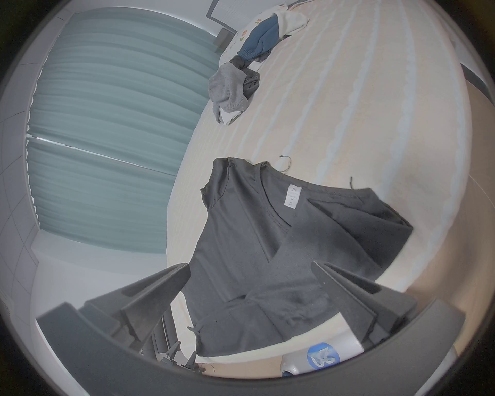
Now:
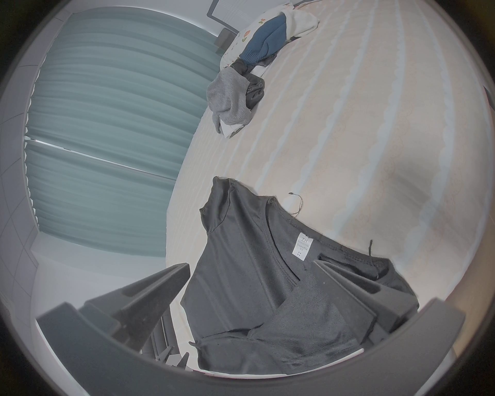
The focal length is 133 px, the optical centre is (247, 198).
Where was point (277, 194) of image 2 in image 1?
[269, 159]
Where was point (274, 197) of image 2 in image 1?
[267, 162]
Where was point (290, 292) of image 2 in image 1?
[284, 238]
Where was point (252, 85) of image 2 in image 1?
[248, 77]
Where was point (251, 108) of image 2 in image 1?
[248, 97]
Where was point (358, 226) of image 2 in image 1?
[338, 169]
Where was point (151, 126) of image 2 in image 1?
[152, 123]
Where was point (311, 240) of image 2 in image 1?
[299, 188]
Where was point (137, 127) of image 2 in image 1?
[138, 124]
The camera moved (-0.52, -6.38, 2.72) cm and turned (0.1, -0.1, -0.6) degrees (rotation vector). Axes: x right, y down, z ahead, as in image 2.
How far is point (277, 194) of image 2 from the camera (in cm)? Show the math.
In image 1: (269, 159)
Lens distortion: small
Corrected for the turn = (269, 159) rotated by (-0.1, 0.1, 0.6) degrees = (270, 159)
Shift in y = 159 - 194 = -35 px
Pixels from centre = 159 - 198 = -39 px
Depth = (focal length * move down - pixels from centre * move ahead) / shift = (133 * (-6.38) - (-39) * 2.72) / (-35) = (-848.54 - (-106.08)) / (-35) = -742.46 / (-35) = 21.2 cm
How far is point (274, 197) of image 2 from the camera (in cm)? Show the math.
In image 1: (267, 162)
Lens distortion: small
Corrected for the turn = (267, 162) rotated by (-0.1, 0.1, 0.6) degrees = (268, 162)
Shift in y = 162 - 197 = -35 px
Pixels from centre = 162 - 198 = -36 px
Depth = (focal length * move down - pixels from centre * move ahead) / shift = (133 * (-6.38) - (-36) * 2.72) / (-35) = (-848.54 - (-97.92)) / (-35) = -750.62 / (-35) = 21.4 cm
